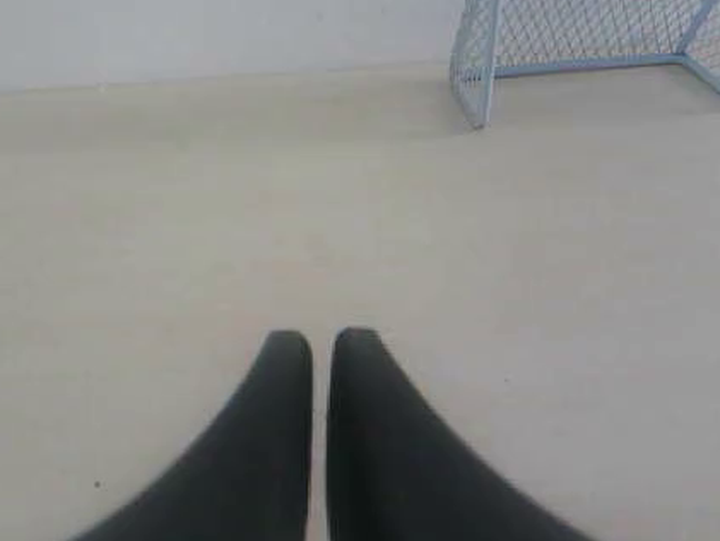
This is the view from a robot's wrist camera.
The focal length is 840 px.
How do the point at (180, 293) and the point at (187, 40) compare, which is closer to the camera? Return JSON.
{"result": "point at (180, 293)"}

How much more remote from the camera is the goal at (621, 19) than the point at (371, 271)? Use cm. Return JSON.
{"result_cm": 20.0}

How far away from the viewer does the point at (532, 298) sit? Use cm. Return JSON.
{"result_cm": 44.2}

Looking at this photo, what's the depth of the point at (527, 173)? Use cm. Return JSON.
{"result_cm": 54.7}

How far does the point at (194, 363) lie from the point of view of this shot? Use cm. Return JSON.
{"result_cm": 41.4}

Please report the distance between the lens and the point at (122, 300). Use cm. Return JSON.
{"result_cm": 45.3}

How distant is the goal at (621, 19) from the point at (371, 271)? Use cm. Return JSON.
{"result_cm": 34.5}

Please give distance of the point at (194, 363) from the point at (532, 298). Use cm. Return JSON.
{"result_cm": 17.5}

